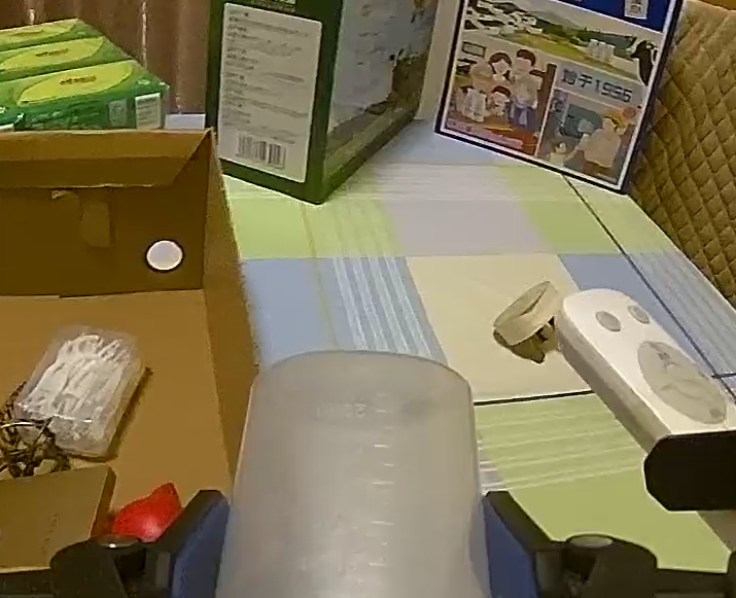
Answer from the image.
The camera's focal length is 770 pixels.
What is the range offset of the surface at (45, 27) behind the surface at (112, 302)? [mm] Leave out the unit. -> 199
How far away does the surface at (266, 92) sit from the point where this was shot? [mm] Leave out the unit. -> 638
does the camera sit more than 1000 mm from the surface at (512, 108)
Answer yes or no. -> No.
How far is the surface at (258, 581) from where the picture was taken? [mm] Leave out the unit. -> 121
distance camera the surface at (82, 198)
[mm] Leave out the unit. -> 478
